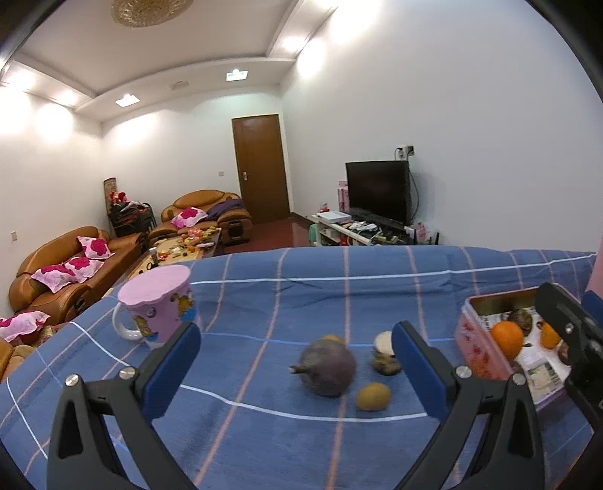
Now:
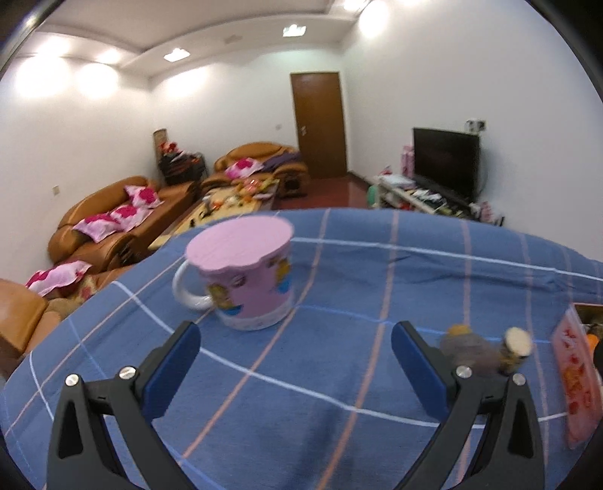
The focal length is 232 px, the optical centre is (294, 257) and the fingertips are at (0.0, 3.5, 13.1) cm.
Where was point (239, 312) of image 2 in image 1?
[157, 337]
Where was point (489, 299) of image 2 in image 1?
[372, 310]
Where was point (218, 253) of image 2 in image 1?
[137, 294]
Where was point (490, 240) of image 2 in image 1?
[371, 259]
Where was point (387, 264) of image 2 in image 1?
[274, 294]
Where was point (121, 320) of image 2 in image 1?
[77, 350]
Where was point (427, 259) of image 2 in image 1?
[308, 286]
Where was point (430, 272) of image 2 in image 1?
[312, 296]
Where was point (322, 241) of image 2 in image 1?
[224, 281]
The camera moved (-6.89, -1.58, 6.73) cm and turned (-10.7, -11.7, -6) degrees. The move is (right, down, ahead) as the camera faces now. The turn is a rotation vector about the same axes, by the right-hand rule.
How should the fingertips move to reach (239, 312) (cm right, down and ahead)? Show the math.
Match in image 1: (157, 337)
Lens distortion: too large to triangulate
Depth by eye ≈ 20.1 cm
Right of the camera ≈ -5.0 cm
Down from the camera ≈ 4.9 cm
From the fingertips = (right, down, depth) - fingertips = (-5.0, 4.9, 20.1) - (0.0, 3.5, 13.1) = (-5.0, 1.4, 7.0) cm
Between the fingers? no
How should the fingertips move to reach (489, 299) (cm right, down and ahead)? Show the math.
Match in image 1: (372, 310)
Lens distortion: too large to triangulate
Depth by eye ≈ 18.0 cm
Right of the camera ≈ 21.0 cm
Down from the camera ≈ 4.5 cm
From the fingertips = (right, down, depth) - fingertips = (21.0, 4.5, 18.0) - (0.0, 3.5, 13.1) = (21.0, 1.0, 4.9) cm
Between the fingers? no
